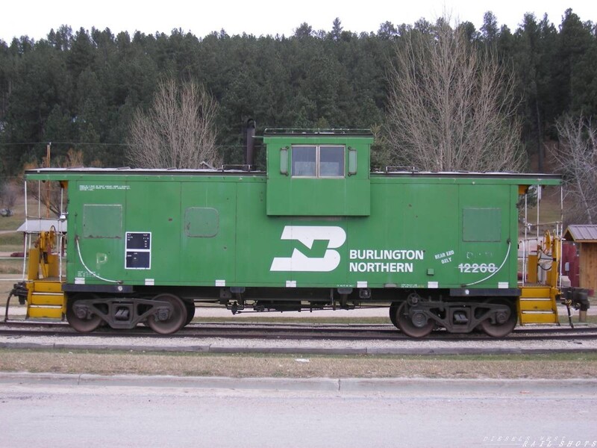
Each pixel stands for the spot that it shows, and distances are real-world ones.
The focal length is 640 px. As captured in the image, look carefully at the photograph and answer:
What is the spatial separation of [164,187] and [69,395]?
6.61 metres

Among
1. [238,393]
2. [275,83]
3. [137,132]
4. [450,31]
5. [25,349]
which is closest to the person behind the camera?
[238,393]

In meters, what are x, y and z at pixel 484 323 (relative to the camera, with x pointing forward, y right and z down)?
(13.95, 4.03, 2.16)

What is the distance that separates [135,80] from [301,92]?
2307cm

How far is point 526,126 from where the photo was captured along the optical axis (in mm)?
76250

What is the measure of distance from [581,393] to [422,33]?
29.0 metres

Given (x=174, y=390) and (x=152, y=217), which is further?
(x=152, y=217)

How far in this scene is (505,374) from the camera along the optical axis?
349 inches

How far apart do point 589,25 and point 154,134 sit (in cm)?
5636

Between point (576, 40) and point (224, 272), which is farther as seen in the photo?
point (576, 40)

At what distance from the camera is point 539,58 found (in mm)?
74750

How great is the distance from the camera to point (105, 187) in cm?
1382

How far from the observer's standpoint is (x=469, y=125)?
98.4 feet

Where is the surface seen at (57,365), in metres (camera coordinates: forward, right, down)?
(9.08, -3.39, 1.99)

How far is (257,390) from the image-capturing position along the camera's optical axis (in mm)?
8211

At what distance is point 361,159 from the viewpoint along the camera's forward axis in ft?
43.9

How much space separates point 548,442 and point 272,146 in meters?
8.63

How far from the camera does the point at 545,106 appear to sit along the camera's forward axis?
7581cm

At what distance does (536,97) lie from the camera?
74500 mm

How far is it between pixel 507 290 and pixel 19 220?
6673 centimetres

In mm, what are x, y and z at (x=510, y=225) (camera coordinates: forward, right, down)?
(13641, 4500, 40)

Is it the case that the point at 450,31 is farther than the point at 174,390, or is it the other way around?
the point at 450,31

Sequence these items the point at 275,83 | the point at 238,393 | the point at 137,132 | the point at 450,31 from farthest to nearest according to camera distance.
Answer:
the point at 275,83, the point at 137,132, the point at 450,31, the point at 238,393
